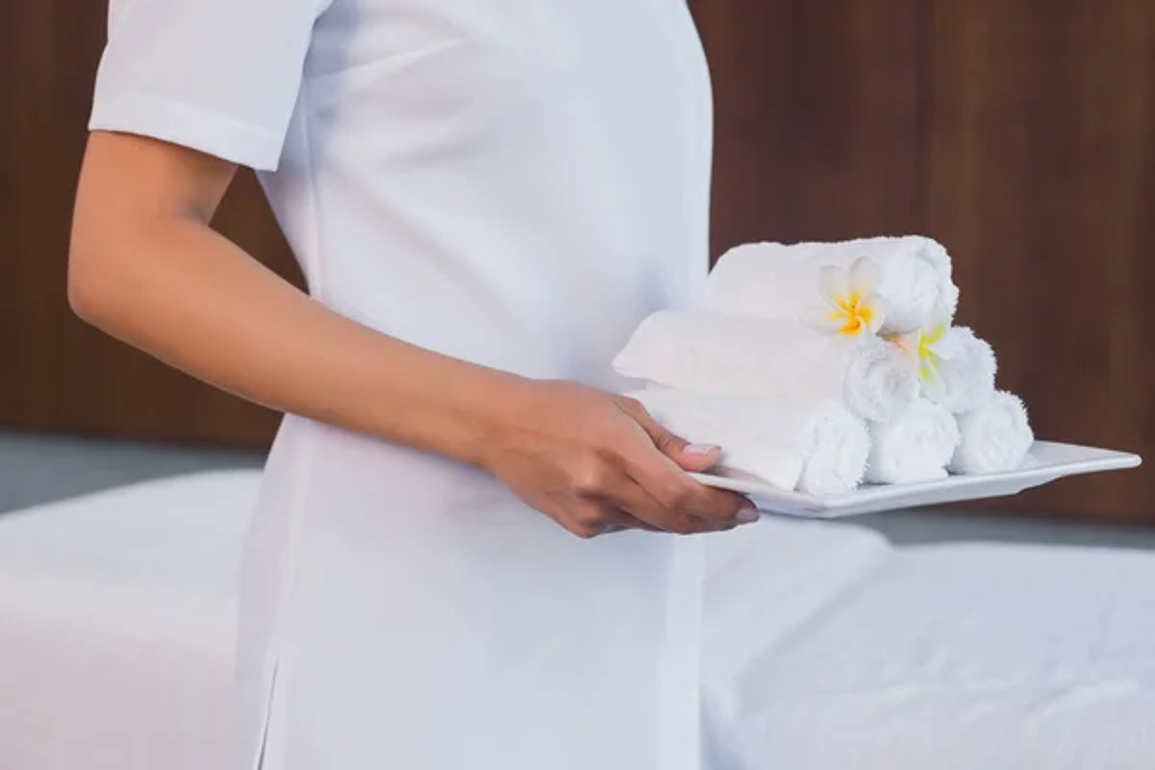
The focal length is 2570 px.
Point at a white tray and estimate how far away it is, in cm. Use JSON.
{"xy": [928, 491], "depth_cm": 137.8}
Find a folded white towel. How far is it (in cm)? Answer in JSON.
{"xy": [769, 360], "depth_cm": 149.0}
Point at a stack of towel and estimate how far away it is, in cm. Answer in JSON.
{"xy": [830, 368], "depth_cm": 144.1}
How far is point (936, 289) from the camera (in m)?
1.50
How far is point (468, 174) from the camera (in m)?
1.46
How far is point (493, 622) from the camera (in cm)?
146.7
